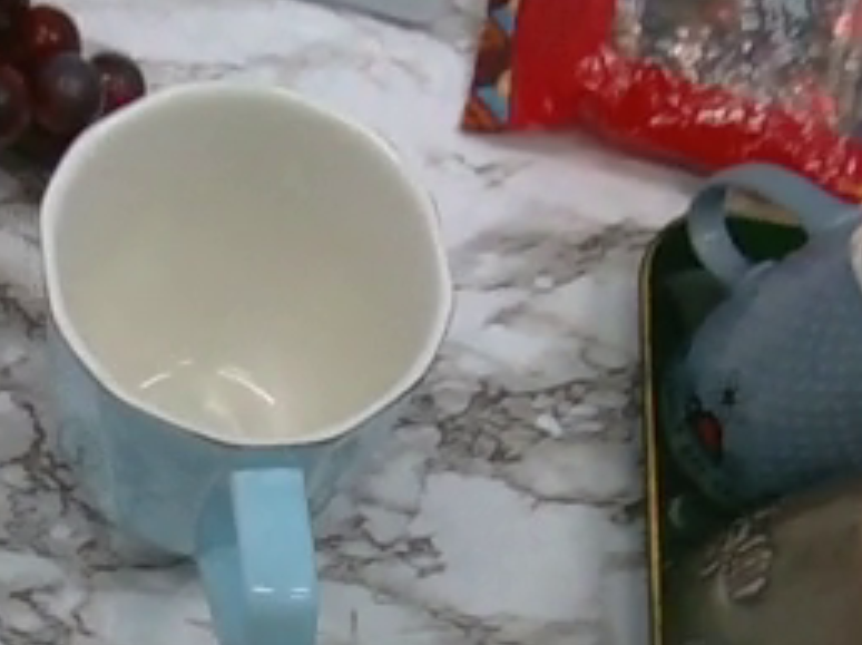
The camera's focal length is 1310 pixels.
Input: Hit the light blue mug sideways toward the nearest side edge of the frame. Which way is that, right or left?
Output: Left.
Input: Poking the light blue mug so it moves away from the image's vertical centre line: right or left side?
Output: Right.
